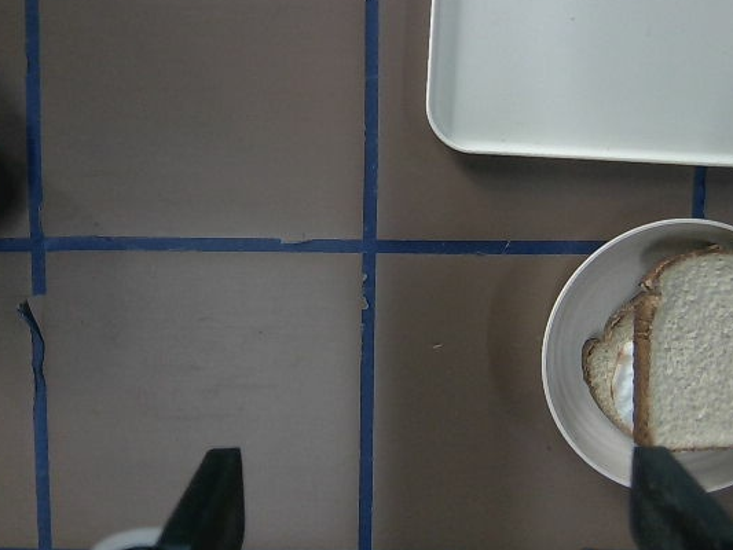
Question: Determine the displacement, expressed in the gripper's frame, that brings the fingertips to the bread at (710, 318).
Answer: 21.0 cm to the right, 3.1 cm down, 27.5 cm forward

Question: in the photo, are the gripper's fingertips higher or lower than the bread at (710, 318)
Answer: Lower

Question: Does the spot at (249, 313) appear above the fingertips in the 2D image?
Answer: Yes

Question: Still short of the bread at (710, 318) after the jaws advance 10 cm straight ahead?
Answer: Yes

